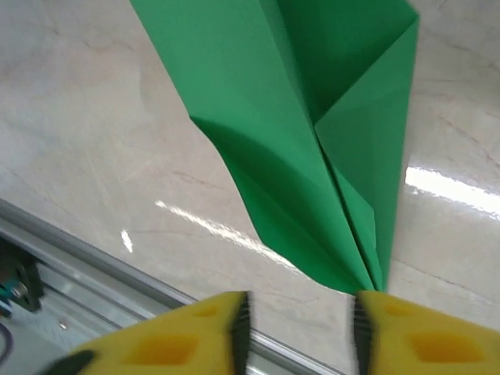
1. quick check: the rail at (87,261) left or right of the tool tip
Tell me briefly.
Left, as far as I can tell.
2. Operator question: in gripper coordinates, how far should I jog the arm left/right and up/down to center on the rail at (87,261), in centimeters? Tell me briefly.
You'd move 16.1 centimeters left and 12.0 centimeters down.
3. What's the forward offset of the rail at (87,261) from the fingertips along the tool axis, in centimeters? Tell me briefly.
15.9 centimeters along the approach axis.
